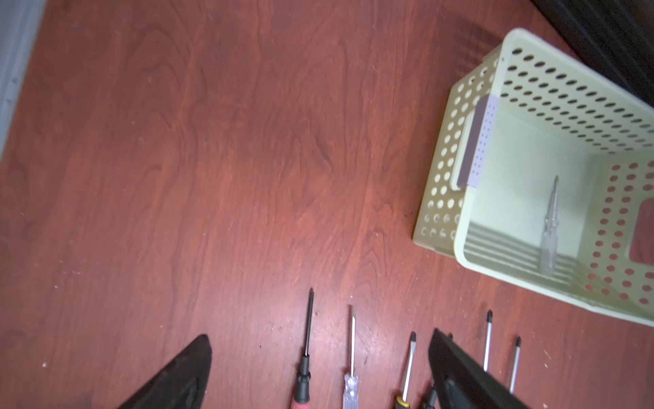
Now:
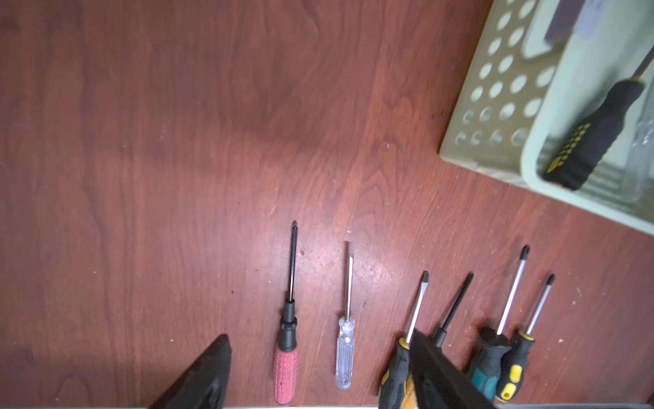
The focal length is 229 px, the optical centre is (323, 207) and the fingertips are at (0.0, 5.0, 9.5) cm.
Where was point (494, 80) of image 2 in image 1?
[439, 198]
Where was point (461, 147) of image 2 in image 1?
[425, 237]
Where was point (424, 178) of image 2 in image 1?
[404, 256]
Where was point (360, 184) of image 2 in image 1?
[358, 261]
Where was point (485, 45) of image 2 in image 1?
[432, 175]
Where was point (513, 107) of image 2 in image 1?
[449, 216]
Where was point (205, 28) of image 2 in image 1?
[265, 167]
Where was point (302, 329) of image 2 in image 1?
[314, 385]
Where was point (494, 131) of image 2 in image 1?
[441, 229]
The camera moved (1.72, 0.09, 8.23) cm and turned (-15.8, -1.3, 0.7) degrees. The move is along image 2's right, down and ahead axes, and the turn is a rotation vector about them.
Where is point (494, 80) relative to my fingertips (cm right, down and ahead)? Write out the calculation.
Same point in image 1: (439, 198)
Lens distortion: small, but non-square pixels can throw off triangulation
Estimated depth ~ 14.6 cm
Right of the camera ~ 11.0 cm
Down from the camera ~ -7.6 cm
Offset = (right, down, depth) - fingertips = (11.0, -7.6, 14.6) - (0.0, 5.0, 9.5) = (11.0, -12.6, 5.1) cm
Between the fingers? no
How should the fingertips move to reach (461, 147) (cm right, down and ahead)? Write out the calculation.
Same point in image 1: (425, 237)
Lens distortion: small
Corrected for the turn = (425, 237) rotated by (15.8, 1.3, -0.7) degrees = (432, 172)
Shift in x = 432 - 461 = -29 px
Pixels from centre = 432 - 323 = 109 px
Depth = (focal length * move right - pixels from centre * move ahead) / shift = (229 * 1.72 - 109 * 8.23) / (-29) = (393.88 - 897.07) / (-29) = -503.19 / (-29) = 17.4 cm
Right of the camera ~ 10.6 cm
Down from the camera ~ -4.3 cm
Offset = (right, down, depth) - fingertips = (10.6, -4.3, 17.4) - (0.0, 5.0, 9.5) = (10.6, -9.3, 7.9) cm
Between the fingers? no
